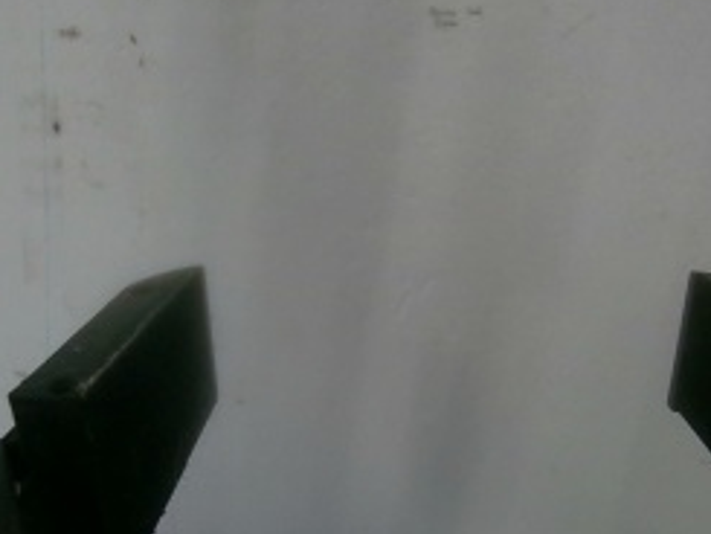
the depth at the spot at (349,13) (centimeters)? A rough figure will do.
about 20 cm

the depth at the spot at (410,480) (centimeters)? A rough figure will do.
about 22 cm

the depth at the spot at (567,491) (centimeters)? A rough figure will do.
about 21 cm

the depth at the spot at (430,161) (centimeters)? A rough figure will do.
about 20 cm

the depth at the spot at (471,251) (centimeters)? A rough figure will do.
about 20 cm

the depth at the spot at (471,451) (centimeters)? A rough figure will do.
about 21 cm

